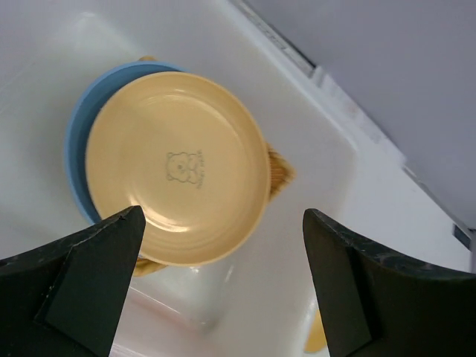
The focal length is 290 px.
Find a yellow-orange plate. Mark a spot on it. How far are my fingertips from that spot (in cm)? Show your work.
Where the fingertips would meet: at (221, 214), depth ≈ 14.9 cm
Yellow-orange plate: at (178, 163), depth ≈ 29.7 cm
Ahead = object depth − fingertip depth = 29.7 − 14.9 = 14.8 cm
Right of the fingertips ≈ -4.9 cm
Down from the fingertips ≈ -3.4 cm
Straight-line distance = √(ahead² + right² + down²) = √(14.8² + (-4.9)² + (-3.4)²) = 16.0 cm
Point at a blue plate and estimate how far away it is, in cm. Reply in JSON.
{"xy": [78, 141], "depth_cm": 24.0}
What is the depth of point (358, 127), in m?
0.584
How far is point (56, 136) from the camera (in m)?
0.298
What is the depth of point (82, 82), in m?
0.316
